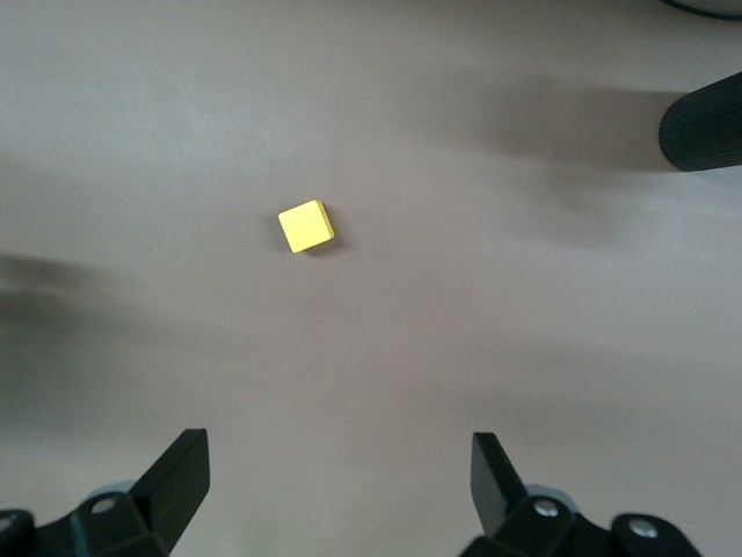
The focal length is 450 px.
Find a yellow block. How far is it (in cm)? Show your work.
Pixel: (305, 223)
Endpoints: (286, 233), (327, 217)
Size in pixels = sqrt((327 - 286)^2 + (233 - 217)^2) = 44 px
Actual size: about 5.2 cm
Depth = focal length * actual size / size in pixels = 450 * 5.2 / 44 = 53.2 cm
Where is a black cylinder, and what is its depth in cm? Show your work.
Pixel: (702, 124)
Endpoints: (700, 89), (700, 170)
Size in pixels = 170 - 89 = 81 px
Actual size: about 8.8 cm
Depth = focal length * actual size / size in pixels = 450 * 8.8 / 81 = 48.9 cm
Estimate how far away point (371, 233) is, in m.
0.577
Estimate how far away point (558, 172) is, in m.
0.561
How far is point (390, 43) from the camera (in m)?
0.543
